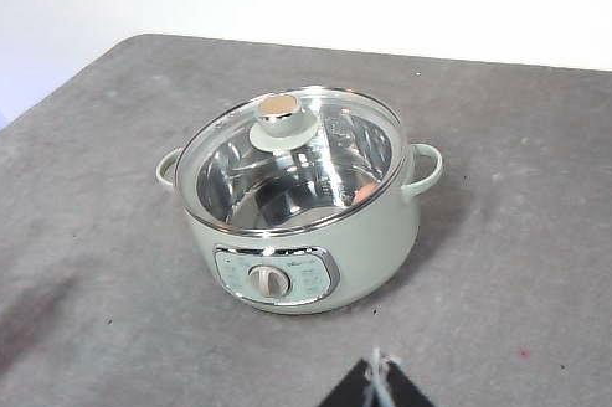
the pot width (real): 24 cm
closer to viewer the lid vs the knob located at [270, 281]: The knob
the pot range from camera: 68 cm
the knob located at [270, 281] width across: 4 cm
